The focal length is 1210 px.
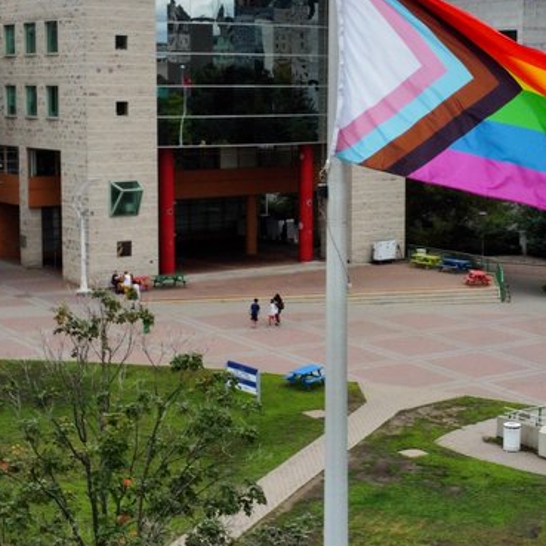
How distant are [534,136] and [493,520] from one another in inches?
599

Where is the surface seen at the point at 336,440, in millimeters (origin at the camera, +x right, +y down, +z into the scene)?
(471, 1230, 8978)

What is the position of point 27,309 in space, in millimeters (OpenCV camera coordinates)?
(-9156, 1361, 45960)

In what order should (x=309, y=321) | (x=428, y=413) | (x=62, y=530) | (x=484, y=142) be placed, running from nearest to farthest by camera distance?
(x=484, y=142) → (x=62, y=530) → (x=428, y=413) → (x=309, y=321)

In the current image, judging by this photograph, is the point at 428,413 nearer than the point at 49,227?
Yes

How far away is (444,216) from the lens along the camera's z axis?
2667 inches

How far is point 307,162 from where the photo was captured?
56.2m

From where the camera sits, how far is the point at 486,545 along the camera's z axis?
2230 cm

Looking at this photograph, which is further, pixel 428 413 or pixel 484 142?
pixel 428 413

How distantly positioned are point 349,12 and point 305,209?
157 ft

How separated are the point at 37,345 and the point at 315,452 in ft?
46.4

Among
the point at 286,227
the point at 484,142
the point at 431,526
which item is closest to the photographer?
the point at 484,142

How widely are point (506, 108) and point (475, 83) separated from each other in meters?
0.38

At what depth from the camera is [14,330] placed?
42021 millimetres

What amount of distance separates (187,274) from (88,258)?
4969 mm

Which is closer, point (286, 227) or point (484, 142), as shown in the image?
point (484, 142)

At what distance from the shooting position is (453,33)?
378 inches

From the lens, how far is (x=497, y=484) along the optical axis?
25.9 meters

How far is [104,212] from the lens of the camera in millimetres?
50079

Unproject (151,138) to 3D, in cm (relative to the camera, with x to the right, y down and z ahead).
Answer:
(-508, -565, 5084)

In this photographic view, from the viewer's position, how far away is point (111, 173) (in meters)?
50.1

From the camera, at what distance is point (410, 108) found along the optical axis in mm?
8904

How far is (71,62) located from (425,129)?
42799mm
